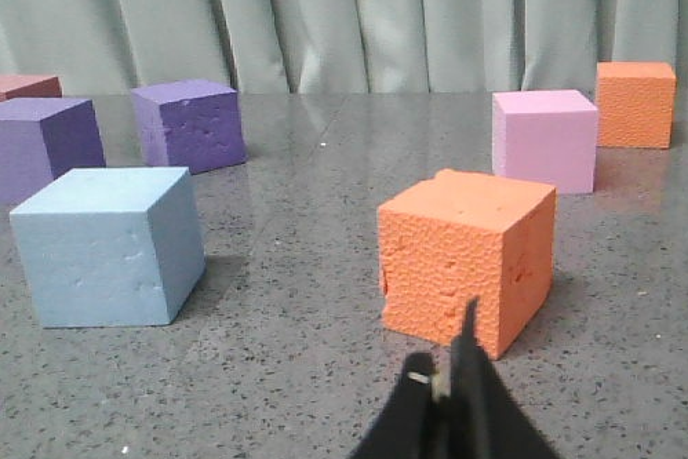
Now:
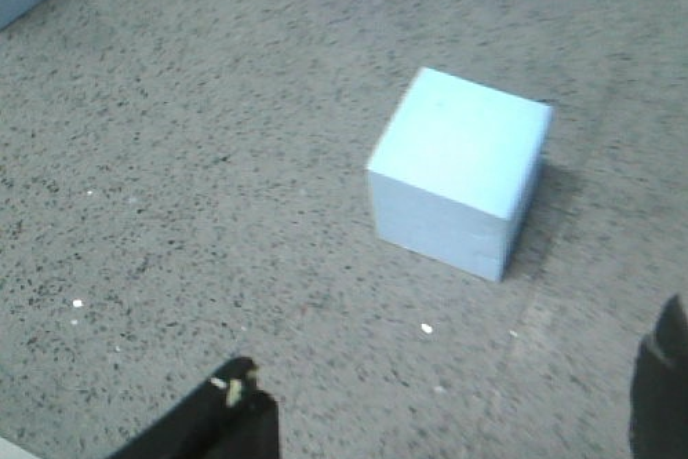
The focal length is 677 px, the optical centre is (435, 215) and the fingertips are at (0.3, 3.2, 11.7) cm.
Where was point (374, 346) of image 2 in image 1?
[30, 392]
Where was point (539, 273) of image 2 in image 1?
[212, 310]
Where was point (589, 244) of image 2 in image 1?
[259, 287]
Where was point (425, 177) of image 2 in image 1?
[68, 208]
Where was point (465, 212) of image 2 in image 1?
[111, 225]
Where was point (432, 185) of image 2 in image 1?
[75, 209]
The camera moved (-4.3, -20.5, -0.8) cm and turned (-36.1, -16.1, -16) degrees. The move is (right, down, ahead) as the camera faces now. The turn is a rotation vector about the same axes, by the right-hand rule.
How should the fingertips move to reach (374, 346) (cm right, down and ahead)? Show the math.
Same point in image 1: (30, 392)
Lens distortion: small
Corrected for the turn = (30, 392) rotated by (36.1, 16.1, 16) degrees = (266, -136)
Disparity in y = -136 - 346 = -482 px
Pixels from centre = -136 - 215 = -351 px
Depth = (focal length * move down - pixels from centre * move ahead) / disparity = (677 * (-20.5) - (-351) * (-0.8)) / (-482) = (-13878.5 - 280.8) / (-482) = -14159.3 / (-482) = 29.4 cm
Right of the camera = (x - centre x) * depth / focal length = (374 - 435) * 29.4 / 677 = -2.6 cm
Down from the camera = (y - centre y) * depth / focal length = (346 - 215) * 29.4 / 677 = 5.7 cm
From the fingertips = (right, down, depth) - fingertips = (-2.6, 5.7, 29.4) - (0.3, 3.2, 11.7) = (-2.9, 2.5, 17.7) cm
Would closing now pinch that exact spot? no
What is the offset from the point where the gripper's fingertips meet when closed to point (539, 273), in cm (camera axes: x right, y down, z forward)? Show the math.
Same point in image 1: (212, 310)
Lens distortion: small
Corrected for the turn = (212, 310) rotated by (36.1, 16.1, 16) degrees = (443, -184)
Disparity in y = -184 - 273 = -457 px
Pixels from centre = -184 - 215 = -399 px
Depth = (focal length * move down - pixels from centre * move ahead) / disparity = (677 * (-20.5) - (-399) * (-0.8)) / (-457) = (-13878.5 - 319.2) / (-457) = -14197.7 / (-457) = 31.1 cm
Right of the camera = (x - centre x) * depth / focal length = (539 - 435) * 31.1 / 677 = 4.8 cm
Down from the camera = (y - centre y) * depth / focal length = (273 - 215) * 31.1 / 677 = 2.7 cm
From the fingertips = (right, down, depth) - fingertips = (4.8, 2.7, 31.1) - (0.3, 3.2, 11.7) = (4.5, -0.5, 19.4) cm
Would closing now pinch that exact spot? no
